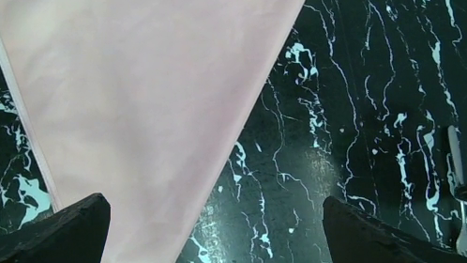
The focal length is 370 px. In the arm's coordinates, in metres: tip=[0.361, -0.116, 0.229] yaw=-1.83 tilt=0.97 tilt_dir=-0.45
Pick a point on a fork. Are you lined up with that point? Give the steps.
Fork: pixel (463, 245)
Where the gripper would land if lowered vertically: (160, 190)
Error right in the image ≈ 0.375 m
Error up in the image ≈ -0.065 m
Image right, in the arm's axes = (cos(yaw), sin(yaw)) = (cos(-1.83), sin(-1.83)) = (-0.256, -0.967)
Image up, in the arm's axes = (-sin(yaw), cos(yaw)) = (0.967, -0.256)
Move = error right × image right + error up × image up = 0.375 × (-0.256, -0.967) + (-0.065) × (0.967, -0.256) = (-0.159, -0.346) m
Goal = tip + move = (0.361, -0.116) + (-0.159, -0.346) = (0.202, -0.462) m
Length of the move = √((-0.159)² + (-0.346)²) = 0.381 m
Lined up (within 0.02 m)? 0.381 ≥ 0.02, so no
